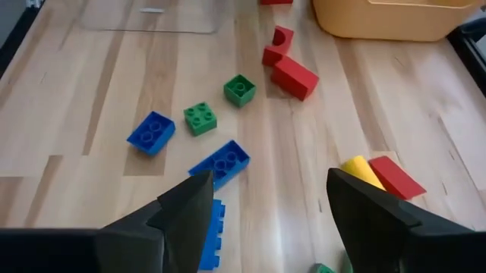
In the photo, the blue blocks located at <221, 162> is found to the left of the gripper.
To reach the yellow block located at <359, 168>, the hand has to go right.
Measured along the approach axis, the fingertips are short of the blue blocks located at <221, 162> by 157 millimetres.
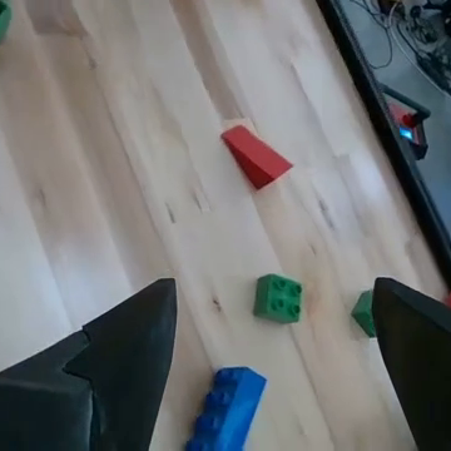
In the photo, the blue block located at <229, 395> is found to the left of the gripper.
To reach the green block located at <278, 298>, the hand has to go right.
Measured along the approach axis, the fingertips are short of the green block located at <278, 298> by 181 millimetres.
